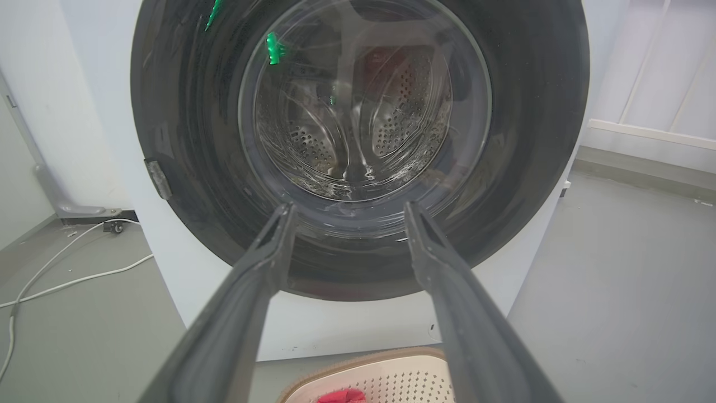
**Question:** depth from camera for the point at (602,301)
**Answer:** Looks like 69.0 centimeters.

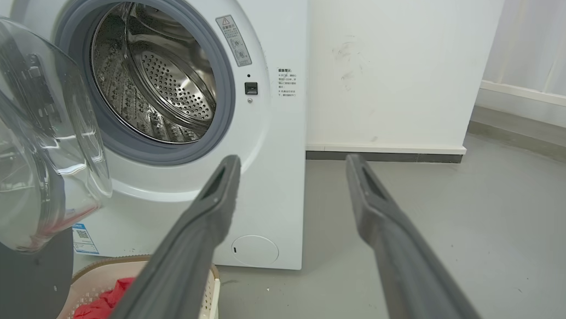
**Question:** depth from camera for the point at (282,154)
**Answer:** Looks like 51.1 centimeters.

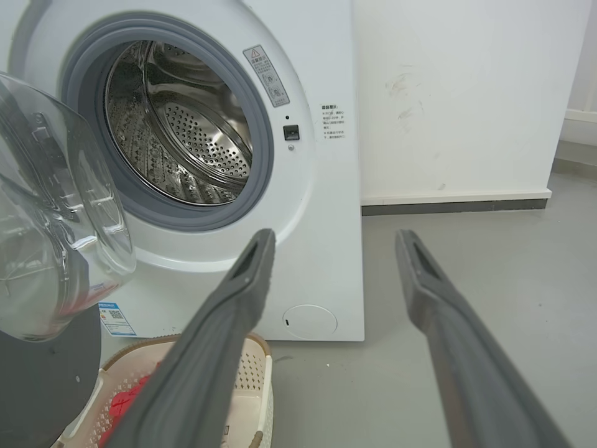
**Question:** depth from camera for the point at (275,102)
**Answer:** Looks like 43.8 centimeters.

